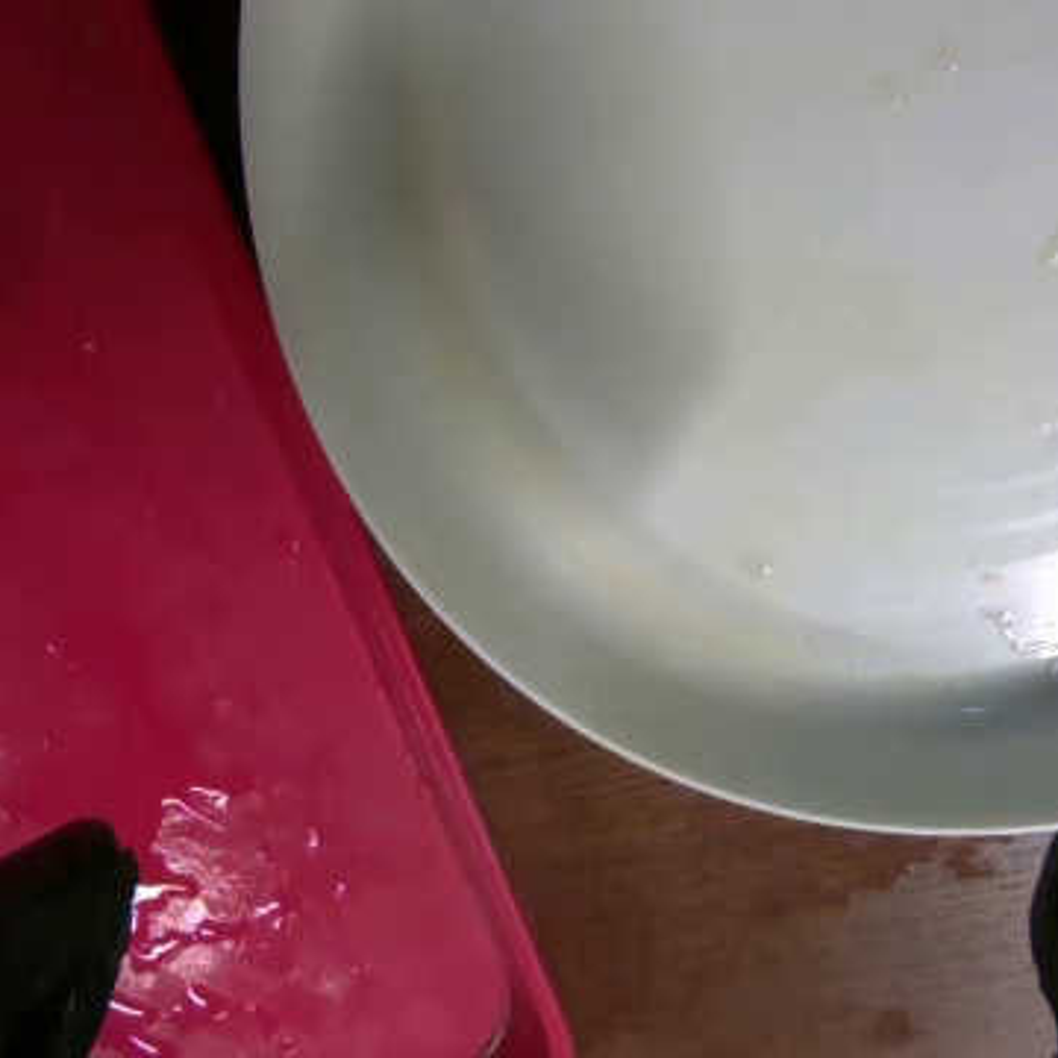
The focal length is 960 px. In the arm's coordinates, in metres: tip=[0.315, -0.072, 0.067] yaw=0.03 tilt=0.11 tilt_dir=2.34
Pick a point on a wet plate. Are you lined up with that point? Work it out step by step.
Wet plate: at (874, 336)
Going straight down, the gripper lands at: (606, 600)
Offset right in the picture ~ 0.039 m
Offset up in the picture ~ 0.043 m
Picture right, in the arm's axes = (cos(yaw), sin(yaw)) = (cos(0.03), sin(0.03)) = (1.000, 0.030)
Picture up, in the arm's axes = (-sin(yaw), cos(yaw)) = (-0.030, 1.000)
Move = offset right * picture right + offset up * picture up = 0.039 * (1.000, 0.030) + 0.043 * (-0.030, 1.000) = (0.038, 0.044) m
Target = tip + move = (0.315, -0.072) + (0.038, 0.044) = (0.353, -0.028) m
Distance to move = sqrt(0.038**2 + 0.044**2) = 0.058 m
Lined up (within 0.02 m)? 0.058 >= 0.02, so no
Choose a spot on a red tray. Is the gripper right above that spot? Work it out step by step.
Red tray: at (19, 615)
Going straight down, the gripper lands at: (606, 600)
Offset right in the picture ~ -0.111 m
Offset up in the picture ~ -0.014 m
Picture right, in the arm's axes = (cos(yaw), sin(yaw)) = (cos(0.03), sin(0.03)) = (1.000, 0.030)
Picture up, in the arm's axes = (-sin(yaw), cos(yaw)) = (-0.030, 1.000)
Move = offset right * picture right + offset up * picture up = -0.111 * (1.000, 0.030) + (-0.014) * (-0.030, 1.000) = (-0.111, -0.017) m
Target = tip + move = (0.315, -0.072) + (-0.111, -0.017) = (0.204, -0.089) m
Distance to move = sqrt((-0.111)**2 + (-0.017)**2) = 0.112 m
Lined up (within 0.02 m)? 0.112 >= 0.02, so no
